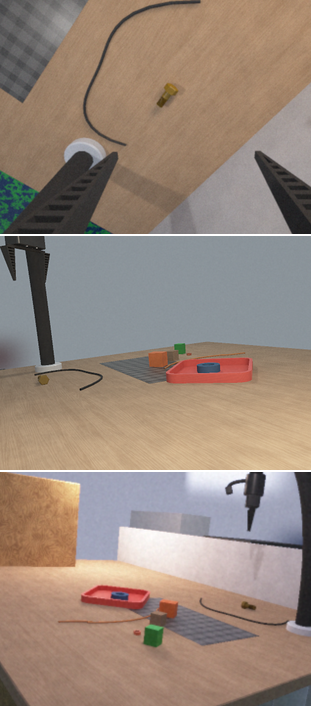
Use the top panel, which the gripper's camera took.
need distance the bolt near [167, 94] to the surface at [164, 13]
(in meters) 0.152 m
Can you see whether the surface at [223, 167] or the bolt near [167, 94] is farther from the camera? The surface at [223, 167]
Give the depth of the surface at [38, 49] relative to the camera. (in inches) 16.2 in
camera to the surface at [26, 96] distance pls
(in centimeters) 46.0 cm
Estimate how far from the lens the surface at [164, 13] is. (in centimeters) 34.8 cm
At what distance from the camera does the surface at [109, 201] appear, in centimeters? 55.2 cm
